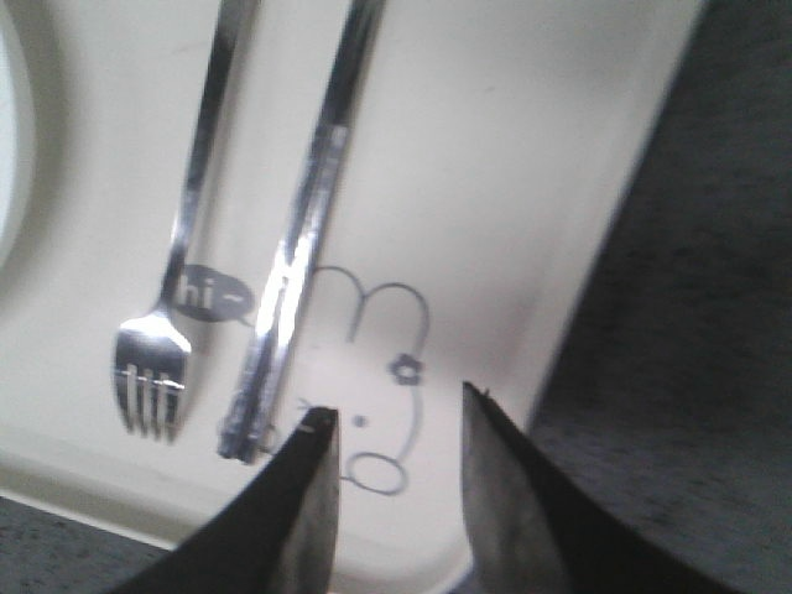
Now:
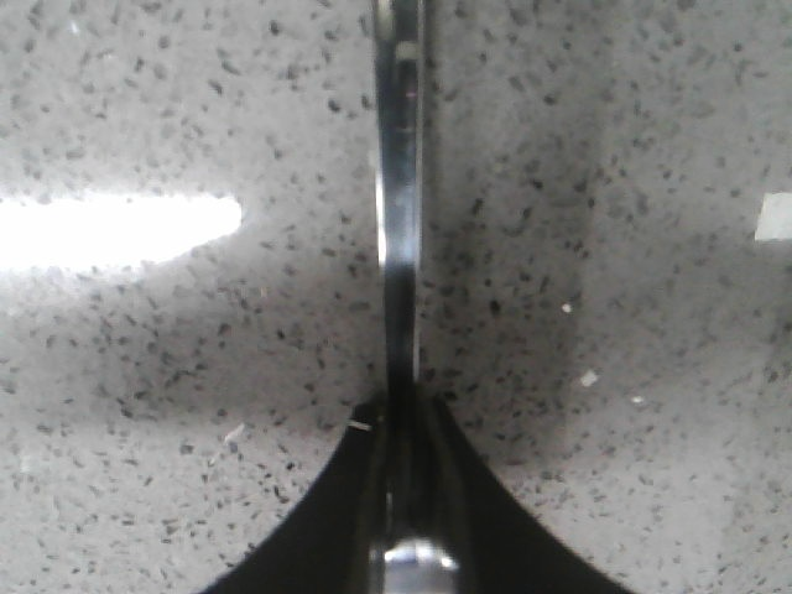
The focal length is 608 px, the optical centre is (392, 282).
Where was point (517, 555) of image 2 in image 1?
on the gripper
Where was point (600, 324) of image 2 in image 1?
out of view
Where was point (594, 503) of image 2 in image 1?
out of view
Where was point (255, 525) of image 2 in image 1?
out of view
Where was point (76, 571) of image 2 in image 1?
out of view
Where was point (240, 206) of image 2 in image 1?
out of view
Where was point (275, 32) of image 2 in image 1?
out of view
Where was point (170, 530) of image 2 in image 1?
out of view
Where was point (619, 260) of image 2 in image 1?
out of view
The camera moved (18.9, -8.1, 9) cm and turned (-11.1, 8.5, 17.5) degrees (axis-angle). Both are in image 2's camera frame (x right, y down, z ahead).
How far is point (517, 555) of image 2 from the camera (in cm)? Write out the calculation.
Match in image 1: it moves with the camera, so can't triangulate
Estimated depth ~ 6.7 cm
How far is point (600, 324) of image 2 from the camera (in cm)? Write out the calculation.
Match in image 1: out of view, so can't triangulate
Estimated depth ~ 12.3 cm
